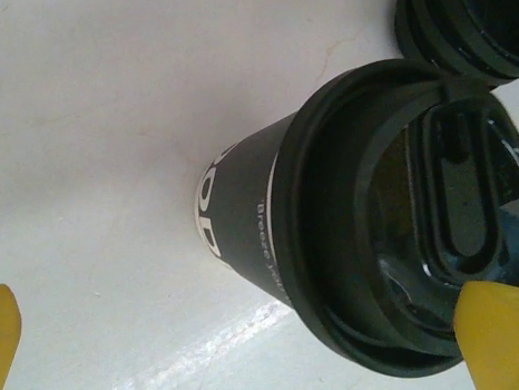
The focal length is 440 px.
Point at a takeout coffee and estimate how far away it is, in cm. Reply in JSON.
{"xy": [373, 222], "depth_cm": 10.3}
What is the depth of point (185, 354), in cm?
20.1
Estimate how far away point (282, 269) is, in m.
0.11
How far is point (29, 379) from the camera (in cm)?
17.5
